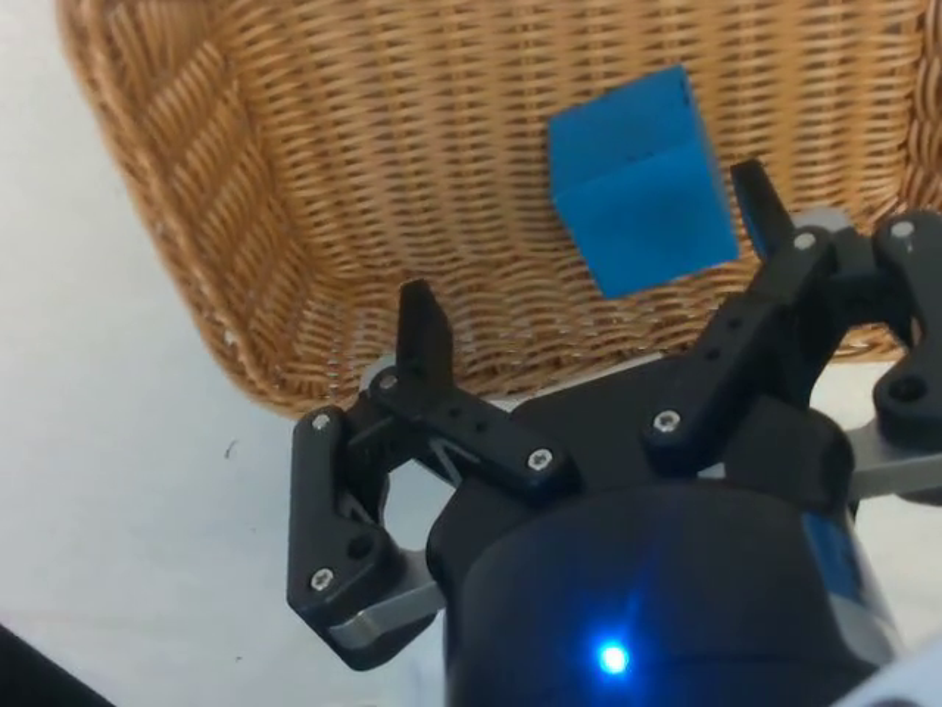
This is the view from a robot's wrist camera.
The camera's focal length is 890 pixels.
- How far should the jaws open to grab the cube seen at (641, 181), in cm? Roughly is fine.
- Roughly 5 centimetres.
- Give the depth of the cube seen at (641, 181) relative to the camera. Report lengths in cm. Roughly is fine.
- Approximately 29 centimetres.
